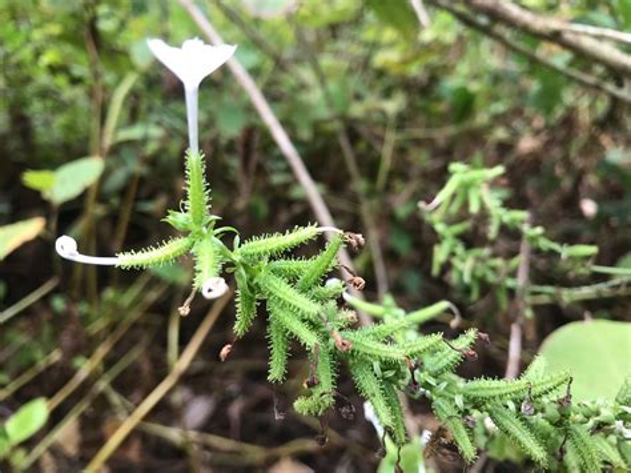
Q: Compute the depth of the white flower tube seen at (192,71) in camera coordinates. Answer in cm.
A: 17.5 cm
